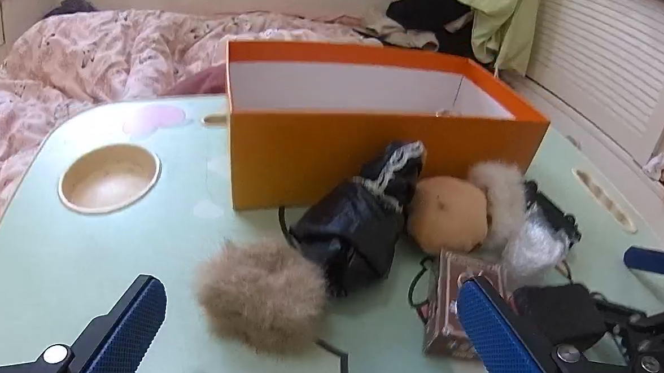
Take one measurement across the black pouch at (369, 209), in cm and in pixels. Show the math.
True span ≈ 4.1 cm
Edge pixels: (346, 180), (396, 244)
Span in pixels = √((396 - 346)² + (244 - 180)²) = 81 px
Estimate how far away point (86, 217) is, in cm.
18.8
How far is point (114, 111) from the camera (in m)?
0.29
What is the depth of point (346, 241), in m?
0.15
